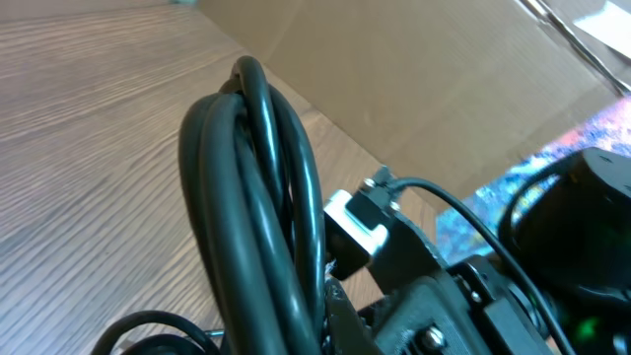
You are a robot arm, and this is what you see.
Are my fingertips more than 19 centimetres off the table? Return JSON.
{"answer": true}

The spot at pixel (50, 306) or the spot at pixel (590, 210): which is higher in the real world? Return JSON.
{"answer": "spot at pixel (590, 210)"}

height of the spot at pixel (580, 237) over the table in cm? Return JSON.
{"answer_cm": 32.7}

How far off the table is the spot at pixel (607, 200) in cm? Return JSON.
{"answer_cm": 34.6}

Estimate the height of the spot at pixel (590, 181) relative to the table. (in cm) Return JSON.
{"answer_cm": 34.7}

